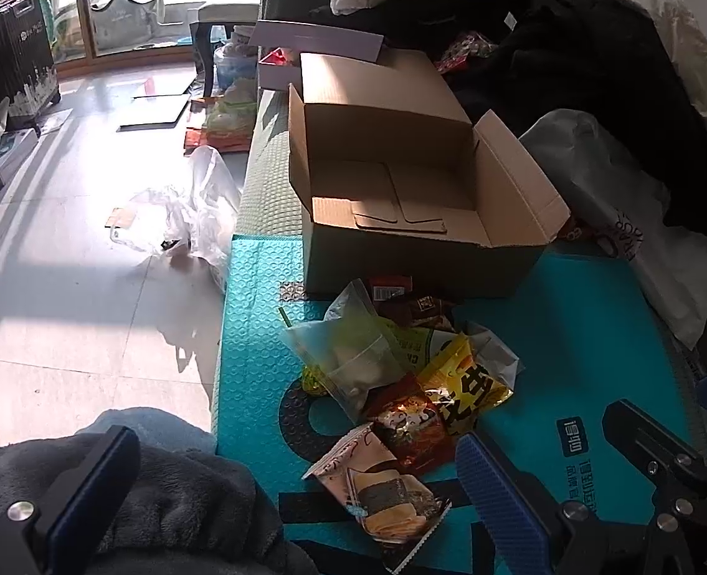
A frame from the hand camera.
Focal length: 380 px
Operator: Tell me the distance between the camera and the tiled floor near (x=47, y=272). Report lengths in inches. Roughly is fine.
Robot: 28 inches
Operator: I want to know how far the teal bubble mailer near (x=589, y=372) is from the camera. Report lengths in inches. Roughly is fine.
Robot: 14 inches
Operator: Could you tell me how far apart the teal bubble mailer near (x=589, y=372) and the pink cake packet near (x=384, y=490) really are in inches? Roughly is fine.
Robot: 11 inches
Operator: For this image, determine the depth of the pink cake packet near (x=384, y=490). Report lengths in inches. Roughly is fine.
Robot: 10 inches
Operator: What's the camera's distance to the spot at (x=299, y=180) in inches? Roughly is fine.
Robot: 11 inches
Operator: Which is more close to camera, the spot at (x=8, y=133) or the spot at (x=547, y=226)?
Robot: the spot at (x=547, y=226)
